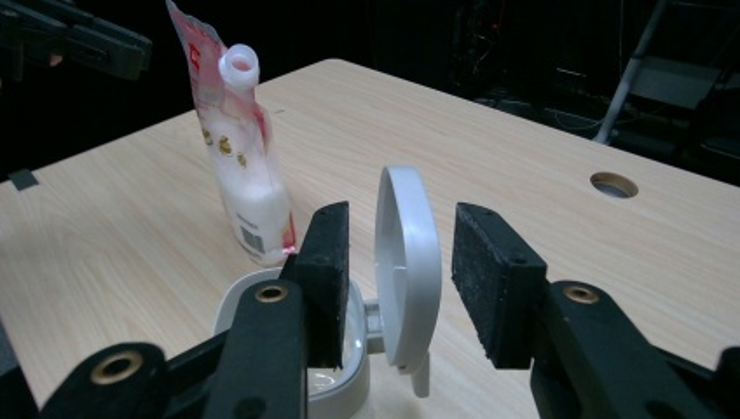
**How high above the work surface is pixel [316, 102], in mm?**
0 mm

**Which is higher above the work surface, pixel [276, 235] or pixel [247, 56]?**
pixel [247, 56]

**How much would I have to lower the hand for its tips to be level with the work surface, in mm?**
188 mm

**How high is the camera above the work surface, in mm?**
267 mm

